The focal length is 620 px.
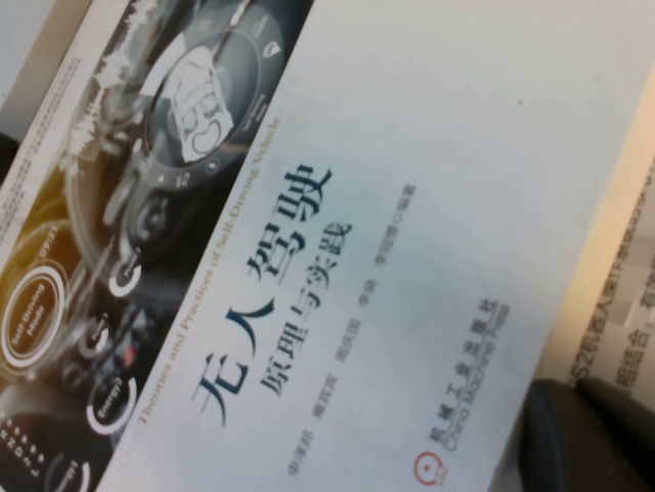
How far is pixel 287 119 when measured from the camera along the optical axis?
189mm

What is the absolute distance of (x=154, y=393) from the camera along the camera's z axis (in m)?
0.190

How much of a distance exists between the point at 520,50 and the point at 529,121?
20 mm

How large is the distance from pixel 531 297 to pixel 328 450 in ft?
0.198

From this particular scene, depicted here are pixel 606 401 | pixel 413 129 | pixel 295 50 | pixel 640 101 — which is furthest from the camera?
pixel 295 50

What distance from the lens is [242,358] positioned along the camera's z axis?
0.177 meters

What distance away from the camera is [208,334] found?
0.186 metres

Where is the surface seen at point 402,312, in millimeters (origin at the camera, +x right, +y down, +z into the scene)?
(19, 13, 151)

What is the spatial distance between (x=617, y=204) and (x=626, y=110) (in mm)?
21

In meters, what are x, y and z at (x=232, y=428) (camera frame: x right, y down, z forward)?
(-0.025, 0.047, 0.171)

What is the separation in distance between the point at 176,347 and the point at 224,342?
0.061ft

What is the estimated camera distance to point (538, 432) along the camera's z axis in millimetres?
105

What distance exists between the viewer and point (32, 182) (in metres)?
0.259

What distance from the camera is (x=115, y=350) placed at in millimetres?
205

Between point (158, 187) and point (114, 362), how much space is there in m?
0.061

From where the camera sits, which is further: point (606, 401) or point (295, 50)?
point (295, 50)

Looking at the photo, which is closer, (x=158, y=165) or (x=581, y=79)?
(x=581, y=79)

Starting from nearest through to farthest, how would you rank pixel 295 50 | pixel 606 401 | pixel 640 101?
pixel 606 401 → pixel 640 101 → pixel 295 50

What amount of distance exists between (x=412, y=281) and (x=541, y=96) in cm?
5.3

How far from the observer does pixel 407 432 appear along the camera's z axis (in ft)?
0.468

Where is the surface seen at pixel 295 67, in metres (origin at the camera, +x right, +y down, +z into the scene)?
(-0.009, -0.059, 0.193)

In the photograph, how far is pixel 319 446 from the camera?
0.153 metres

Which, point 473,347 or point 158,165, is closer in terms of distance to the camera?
point 473,347
